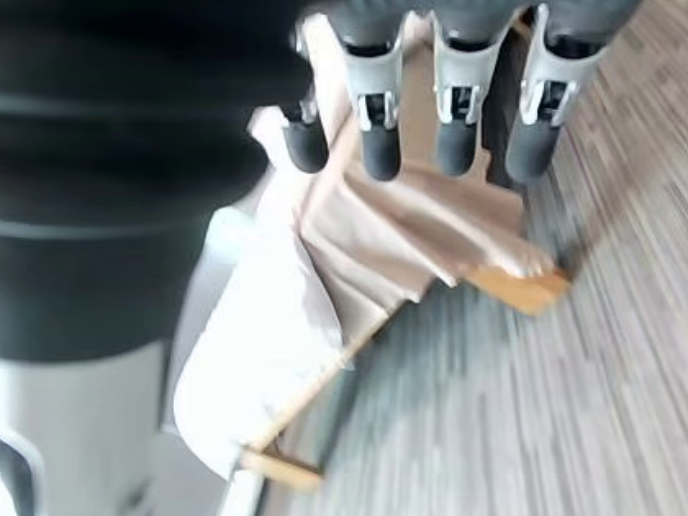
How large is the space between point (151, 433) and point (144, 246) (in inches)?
1.54

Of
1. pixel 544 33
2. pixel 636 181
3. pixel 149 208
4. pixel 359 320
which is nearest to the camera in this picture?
pixel 149 208

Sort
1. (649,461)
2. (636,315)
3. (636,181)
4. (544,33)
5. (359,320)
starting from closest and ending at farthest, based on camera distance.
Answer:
(544,33) → (649,461) → (636,315) → (636,181) → (359,320)

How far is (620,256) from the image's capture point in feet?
3.15

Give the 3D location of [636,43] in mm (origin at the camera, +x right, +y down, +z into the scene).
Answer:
(731, -537, 1265)

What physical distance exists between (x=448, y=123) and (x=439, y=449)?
112.1 centimetres

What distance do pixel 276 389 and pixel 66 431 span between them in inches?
54.70

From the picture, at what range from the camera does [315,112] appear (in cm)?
16.0

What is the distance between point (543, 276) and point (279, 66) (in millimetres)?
1093

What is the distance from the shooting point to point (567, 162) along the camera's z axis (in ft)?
4.20

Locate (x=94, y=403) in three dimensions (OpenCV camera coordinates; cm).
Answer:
(-3.6, 2.1, 7.7)

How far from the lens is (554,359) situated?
98.3 cm

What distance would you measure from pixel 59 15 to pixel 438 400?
1.31m

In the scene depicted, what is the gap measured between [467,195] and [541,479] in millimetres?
525

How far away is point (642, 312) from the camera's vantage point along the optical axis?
85.1cm

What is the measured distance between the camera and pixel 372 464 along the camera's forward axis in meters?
1.41

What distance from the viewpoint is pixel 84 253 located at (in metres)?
0.06

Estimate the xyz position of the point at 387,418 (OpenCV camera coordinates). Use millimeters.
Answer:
(124, 455, 1457)

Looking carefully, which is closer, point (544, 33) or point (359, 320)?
point (544, 33)

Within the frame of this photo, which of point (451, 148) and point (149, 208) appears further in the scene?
point (451, 148)

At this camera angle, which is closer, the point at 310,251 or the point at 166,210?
the point at 166,210

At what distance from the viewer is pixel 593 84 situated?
1.36 metres

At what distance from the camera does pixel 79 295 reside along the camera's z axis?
0.07m
